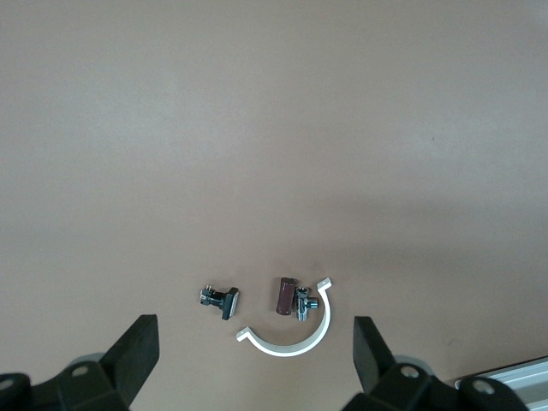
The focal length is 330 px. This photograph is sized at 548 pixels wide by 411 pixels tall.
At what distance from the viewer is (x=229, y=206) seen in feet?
1.913

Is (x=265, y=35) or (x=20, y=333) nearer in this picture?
(x=265, y=35)

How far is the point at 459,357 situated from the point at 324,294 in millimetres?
301

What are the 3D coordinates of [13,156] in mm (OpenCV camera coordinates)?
(-451, -91, 564)

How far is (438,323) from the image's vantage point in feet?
2.039

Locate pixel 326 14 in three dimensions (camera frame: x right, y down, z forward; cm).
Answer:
(8.2, -31.9, 53.8)

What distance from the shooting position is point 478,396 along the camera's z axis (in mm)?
92

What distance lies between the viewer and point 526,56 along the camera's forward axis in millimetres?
552

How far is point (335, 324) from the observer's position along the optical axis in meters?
0.619

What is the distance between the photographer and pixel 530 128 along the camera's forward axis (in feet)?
1.870

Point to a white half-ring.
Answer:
(291, 351)

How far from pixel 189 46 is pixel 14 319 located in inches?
23.06

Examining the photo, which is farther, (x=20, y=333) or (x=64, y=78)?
(x=20, y=333)

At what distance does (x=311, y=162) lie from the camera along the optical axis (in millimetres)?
574

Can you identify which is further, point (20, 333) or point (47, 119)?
point (20, 333)

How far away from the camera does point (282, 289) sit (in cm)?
58.5

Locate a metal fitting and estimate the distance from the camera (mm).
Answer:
[303,303], 590 mm

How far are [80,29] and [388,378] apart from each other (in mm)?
657

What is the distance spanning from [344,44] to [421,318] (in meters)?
0.511
